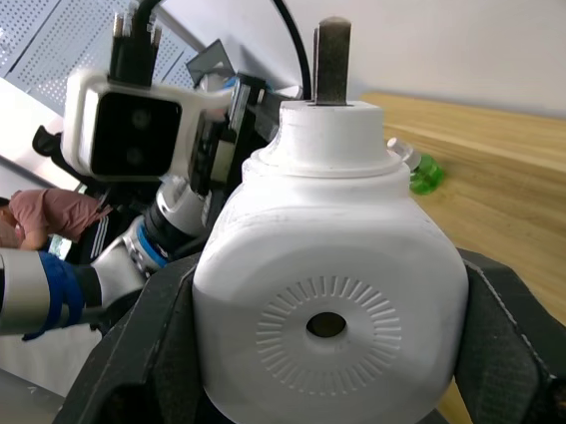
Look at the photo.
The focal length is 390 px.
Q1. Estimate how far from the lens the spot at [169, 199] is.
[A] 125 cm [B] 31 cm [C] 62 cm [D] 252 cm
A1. [B]

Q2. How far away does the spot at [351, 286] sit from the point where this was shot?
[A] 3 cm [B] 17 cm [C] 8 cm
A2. [C]

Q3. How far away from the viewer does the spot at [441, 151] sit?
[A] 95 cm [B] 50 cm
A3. [B]

